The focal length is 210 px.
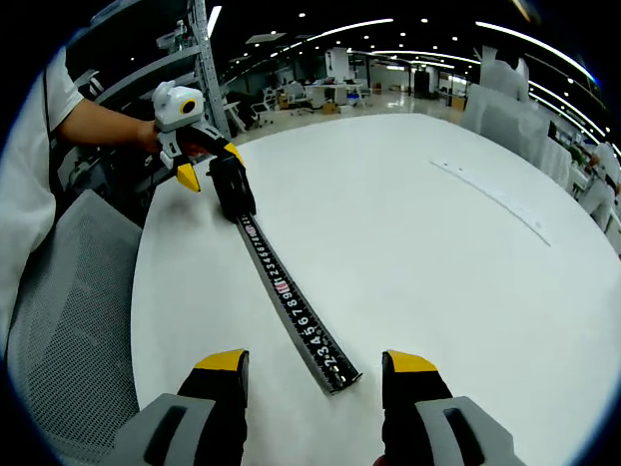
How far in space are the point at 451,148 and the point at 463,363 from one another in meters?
0.47

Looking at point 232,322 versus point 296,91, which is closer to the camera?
point 232,322

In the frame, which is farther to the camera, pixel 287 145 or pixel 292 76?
pixel 292 76

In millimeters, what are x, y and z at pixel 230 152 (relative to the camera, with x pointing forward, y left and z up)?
(305, 128, 131)

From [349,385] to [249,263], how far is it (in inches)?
6.08

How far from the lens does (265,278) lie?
20.5 cm

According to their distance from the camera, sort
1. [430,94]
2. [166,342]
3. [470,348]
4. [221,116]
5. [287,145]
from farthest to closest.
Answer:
[430,94] → [221,116] → [287,145] → [166,342] → [470,348]

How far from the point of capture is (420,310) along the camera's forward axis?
0.15 metres

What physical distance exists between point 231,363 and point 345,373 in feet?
0.26

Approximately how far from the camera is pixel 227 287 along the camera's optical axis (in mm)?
197

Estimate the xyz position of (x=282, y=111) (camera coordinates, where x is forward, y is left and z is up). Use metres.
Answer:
(4.563, 0.710, 3.006)

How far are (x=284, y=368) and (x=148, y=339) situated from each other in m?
0.16

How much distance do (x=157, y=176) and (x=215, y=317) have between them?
3.961 feet

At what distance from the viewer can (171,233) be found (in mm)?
291

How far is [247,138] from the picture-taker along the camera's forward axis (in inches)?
135.38

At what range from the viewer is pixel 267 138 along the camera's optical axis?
0.61 meters

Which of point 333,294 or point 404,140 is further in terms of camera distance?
point 404,140

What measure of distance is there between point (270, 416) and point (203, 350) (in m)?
0.08

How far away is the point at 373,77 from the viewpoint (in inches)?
171.68

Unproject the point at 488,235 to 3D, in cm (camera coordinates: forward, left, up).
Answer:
(19.8, -22.5, 0.1)

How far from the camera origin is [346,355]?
0.452 ft

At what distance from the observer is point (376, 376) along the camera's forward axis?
0.12 metres

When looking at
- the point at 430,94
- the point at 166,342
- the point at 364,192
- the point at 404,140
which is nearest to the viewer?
the point at 166,342
